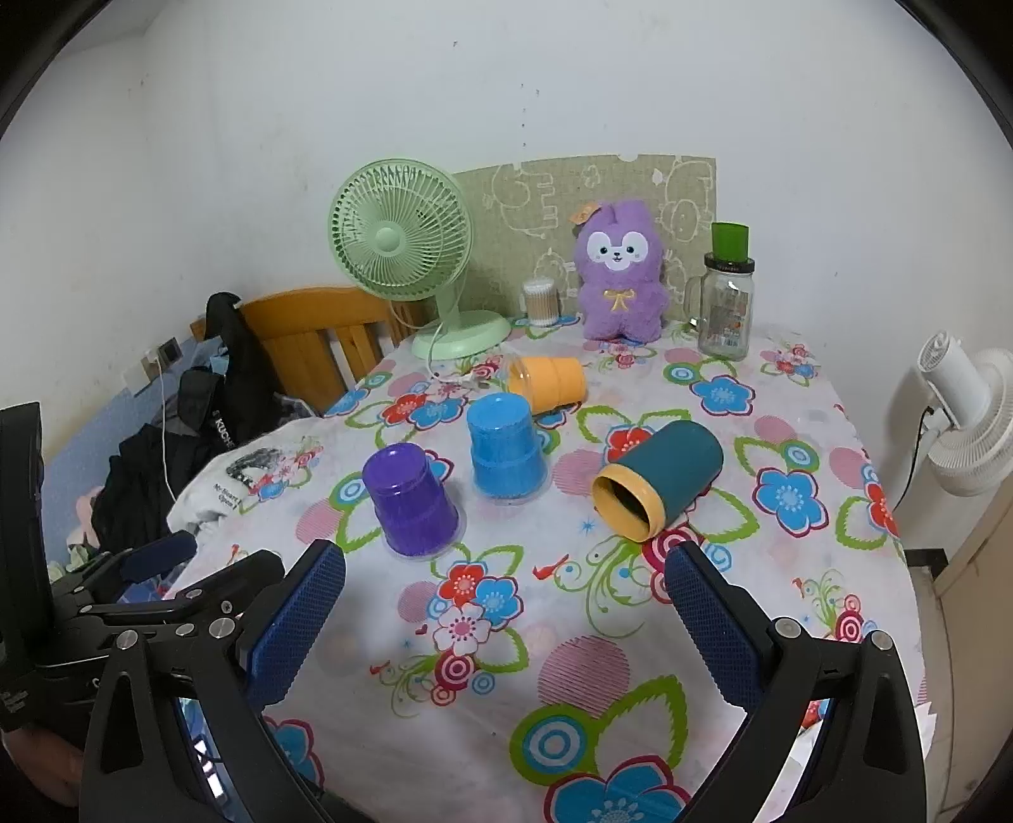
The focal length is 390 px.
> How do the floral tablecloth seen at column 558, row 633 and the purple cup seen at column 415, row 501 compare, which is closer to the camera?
floral tablecloth
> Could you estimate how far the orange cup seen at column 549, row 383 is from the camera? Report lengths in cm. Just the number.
40.9
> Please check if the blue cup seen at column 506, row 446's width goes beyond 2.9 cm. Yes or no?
yes
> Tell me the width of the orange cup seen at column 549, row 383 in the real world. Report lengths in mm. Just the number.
62
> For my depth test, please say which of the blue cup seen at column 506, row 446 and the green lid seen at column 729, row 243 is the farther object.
green lid
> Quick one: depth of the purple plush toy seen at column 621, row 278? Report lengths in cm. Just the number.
51.4
